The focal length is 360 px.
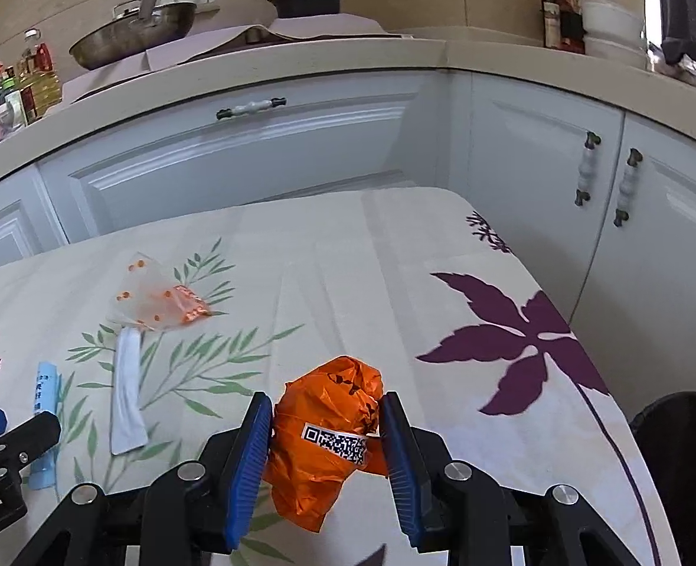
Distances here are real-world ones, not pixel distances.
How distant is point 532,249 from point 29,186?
0.915 meters

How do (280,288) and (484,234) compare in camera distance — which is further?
(484,234)

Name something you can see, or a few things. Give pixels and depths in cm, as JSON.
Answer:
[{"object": "orange wrapper", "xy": [326, 440], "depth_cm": 10.0}]

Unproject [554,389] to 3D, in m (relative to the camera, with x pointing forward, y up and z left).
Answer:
(0.165, -0.053, -0.111)

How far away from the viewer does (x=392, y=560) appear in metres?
0.108

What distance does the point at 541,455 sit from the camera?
137mm

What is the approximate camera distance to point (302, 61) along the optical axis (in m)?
0.534

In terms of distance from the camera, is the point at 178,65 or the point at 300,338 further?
the point at 178,65

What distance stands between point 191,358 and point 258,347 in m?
0.042

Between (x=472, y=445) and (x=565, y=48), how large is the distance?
0.988 metres

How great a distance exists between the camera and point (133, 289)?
0.206 meters

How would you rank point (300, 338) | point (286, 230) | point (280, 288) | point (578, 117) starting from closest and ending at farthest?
point (300, 338), point (280, 288), point (286, 230), point (578, 117)

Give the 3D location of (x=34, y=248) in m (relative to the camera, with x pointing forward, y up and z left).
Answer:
(0.484, 0.079, 0.571)

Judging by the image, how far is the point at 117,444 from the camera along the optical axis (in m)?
0.147

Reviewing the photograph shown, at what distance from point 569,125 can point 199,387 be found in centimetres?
59.3

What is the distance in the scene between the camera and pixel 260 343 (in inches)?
8.26

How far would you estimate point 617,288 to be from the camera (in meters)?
0.459

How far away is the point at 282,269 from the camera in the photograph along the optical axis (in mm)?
272
